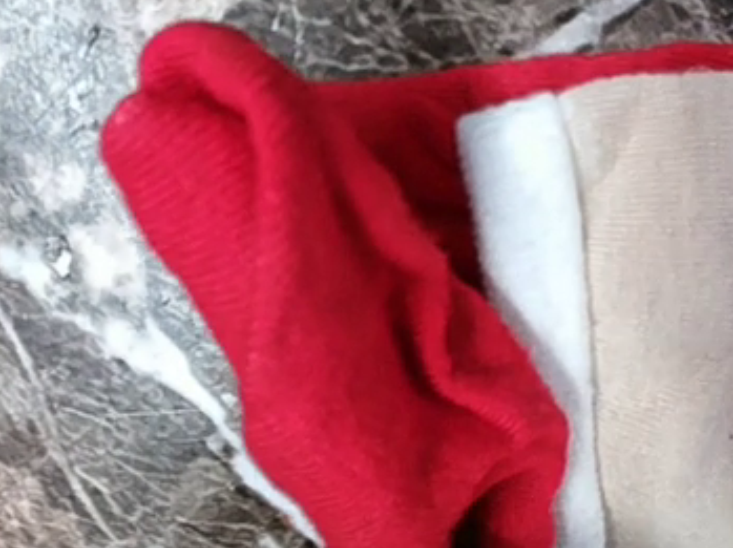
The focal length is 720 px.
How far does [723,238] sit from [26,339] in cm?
9.6

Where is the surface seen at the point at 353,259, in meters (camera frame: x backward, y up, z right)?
(-0.063, 0.001, -0.001)

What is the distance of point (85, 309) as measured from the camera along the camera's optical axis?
0.325 feet

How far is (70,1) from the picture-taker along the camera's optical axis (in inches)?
3.52

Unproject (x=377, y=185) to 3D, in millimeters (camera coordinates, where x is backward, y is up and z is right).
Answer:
(-66, 8, 1)

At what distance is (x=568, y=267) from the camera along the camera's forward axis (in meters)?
0.077

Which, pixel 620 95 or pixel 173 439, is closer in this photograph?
pixel 620 95

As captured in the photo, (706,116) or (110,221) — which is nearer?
(706,116)

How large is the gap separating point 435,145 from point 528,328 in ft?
0.075

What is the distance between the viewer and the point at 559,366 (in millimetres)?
80

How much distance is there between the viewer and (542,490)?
79mm

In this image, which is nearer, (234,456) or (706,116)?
(706,116)

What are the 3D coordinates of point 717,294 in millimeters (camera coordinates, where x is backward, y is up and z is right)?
(-75, -3, 39)

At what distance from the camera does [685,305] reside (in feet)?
0.248

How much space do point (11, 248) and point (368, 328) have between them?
64 millimetres

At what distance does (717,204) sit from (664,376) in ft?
0.068

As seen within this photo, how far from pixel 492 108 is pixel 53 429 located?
0.265ft

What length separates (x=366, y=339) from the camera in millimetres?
62

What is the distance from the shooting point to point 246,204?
0.061 meters

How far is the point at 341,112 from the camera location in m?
0.079
